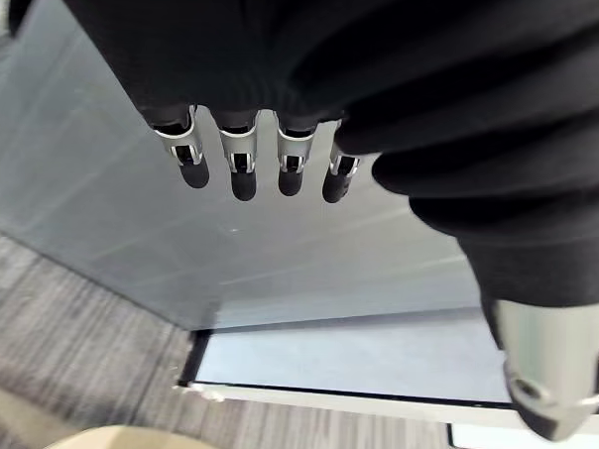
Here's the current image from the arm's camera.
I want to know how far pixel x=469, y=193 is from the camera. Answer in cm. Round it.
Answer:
I'd estimate 6 cm.
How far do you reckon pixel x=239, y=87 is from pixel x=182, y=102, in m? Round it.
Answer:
Approximately 0.02 m.
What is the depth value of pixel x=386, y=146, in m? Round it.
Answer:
Approximately 0.07 m.
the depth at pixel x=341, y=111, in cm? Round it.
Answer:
Approximately 7 cm.
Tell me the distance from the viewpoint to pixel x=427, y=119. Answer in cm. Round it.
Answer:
It's roughly 6 cm from the lens.
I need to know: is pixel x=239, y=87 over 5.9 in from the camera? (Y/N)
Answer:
N
